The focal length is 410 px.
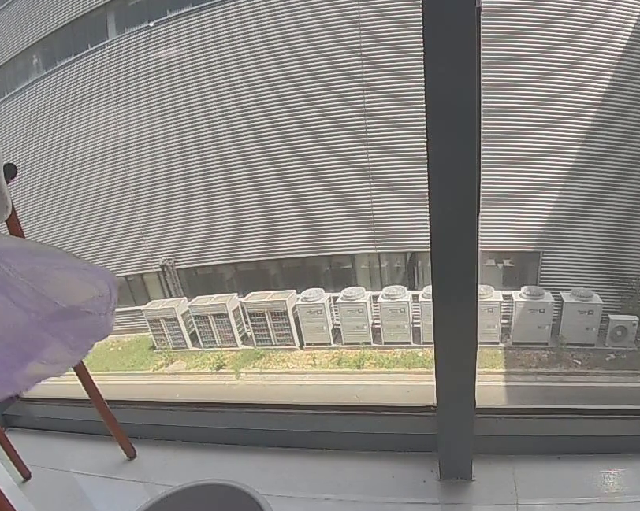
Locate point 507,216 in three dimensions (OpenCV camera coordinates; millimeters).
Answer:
(322, -81, 689)

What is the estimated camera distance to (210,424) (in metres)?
0.923

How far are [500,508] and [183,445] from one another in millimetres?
759

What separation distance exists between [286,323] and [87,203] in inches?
21.99

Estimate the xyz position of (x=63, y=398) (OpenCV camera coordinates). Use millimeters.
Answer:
(-858, 394, 1240)

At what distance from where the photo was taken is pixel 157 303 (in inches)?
39.23

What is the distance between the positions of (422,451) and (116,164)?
2.938 ft

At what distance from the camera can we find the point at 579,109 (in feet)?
1.978

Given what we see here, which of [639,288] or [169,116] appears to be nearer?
[639,288]

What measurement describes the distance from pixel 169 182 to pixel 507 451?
0.887m

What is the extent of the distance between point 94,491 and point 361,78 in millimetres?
1015

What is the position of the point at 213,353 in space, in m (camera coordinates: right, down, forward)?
(-0.259, 0.218, 0.978)

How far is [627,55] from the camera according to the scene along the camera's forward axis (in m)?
0.552

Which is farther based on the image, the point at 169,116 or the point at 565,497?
the point at 169,116

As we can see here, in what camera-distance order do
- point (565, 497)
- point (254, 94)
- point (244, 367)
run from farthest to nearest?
point (244, 367) > point (254, 94) > point (565, 497)

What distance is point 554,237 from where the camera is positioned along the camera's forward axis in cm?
66.8

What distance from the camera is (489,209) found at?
695 mm

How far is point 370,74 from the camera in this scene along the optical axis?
2.273 ft

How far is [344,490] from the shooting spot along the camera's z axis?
0.703m

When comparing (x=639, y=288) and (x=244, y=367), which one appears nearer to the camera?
(x=639, y=288)

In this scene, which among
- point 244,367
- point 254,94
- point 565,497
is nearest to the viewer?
point 565,497

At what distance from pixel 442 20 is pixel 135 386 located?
109.6 centimetres

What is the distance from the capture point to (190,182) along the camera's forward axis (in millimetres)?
869
